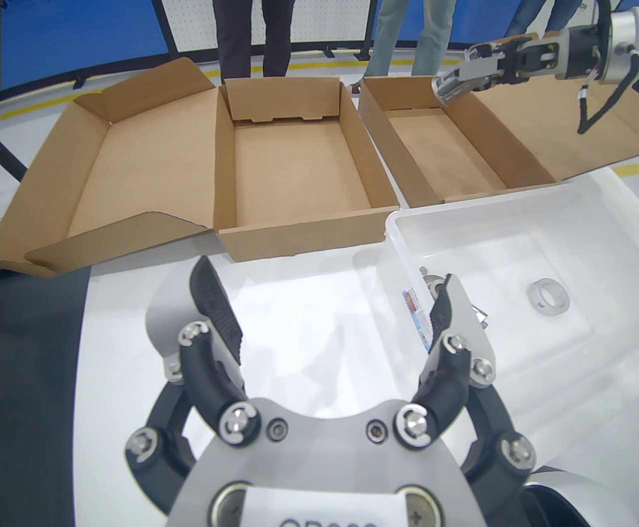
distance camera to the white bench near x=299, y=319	0.285 meters
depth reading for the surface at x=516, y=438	0.066 meters
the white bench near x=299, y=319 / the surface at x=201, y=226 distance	0.149 meters
